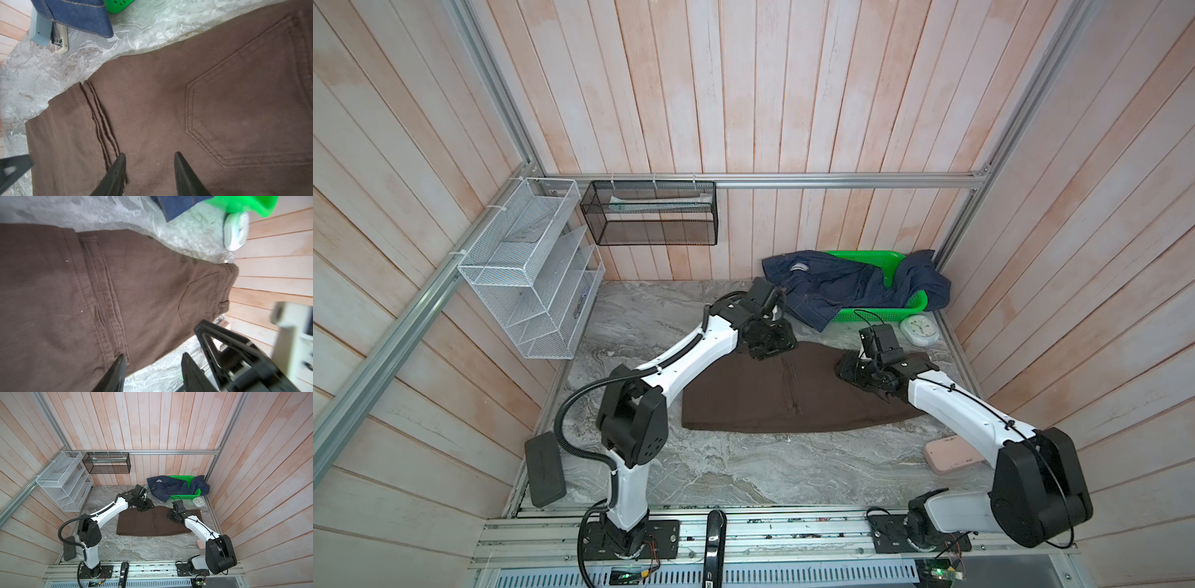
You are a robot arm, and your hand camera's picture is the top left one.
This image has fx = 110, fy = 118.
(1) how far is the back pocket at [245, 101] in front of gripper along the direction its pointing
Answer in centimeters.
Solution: Something like 4.6cm.
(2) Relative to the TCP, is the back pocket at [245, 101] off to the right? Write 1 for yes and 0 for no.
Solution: 1
